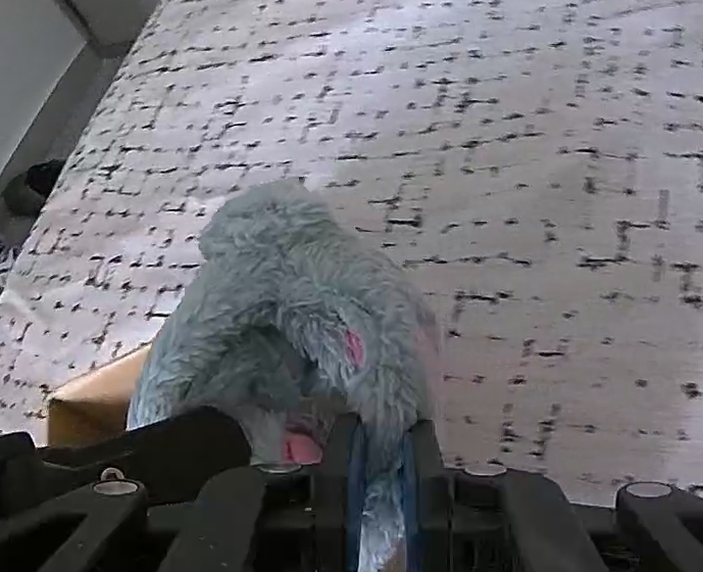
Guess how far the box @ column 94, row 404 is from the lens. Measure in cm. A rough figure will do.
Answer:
35
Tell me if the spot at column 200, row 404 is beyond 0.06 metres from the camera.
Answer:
yes
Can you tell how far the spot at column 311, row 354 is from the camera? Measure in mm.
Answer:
149
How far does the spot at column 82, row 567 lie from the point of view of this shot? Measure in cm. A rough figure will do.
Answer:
7
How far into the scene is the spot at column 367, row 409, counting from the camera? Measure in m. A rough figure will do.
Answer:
0.14
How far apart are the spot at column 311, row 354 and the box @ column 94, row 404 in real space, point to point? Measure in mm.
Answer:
241
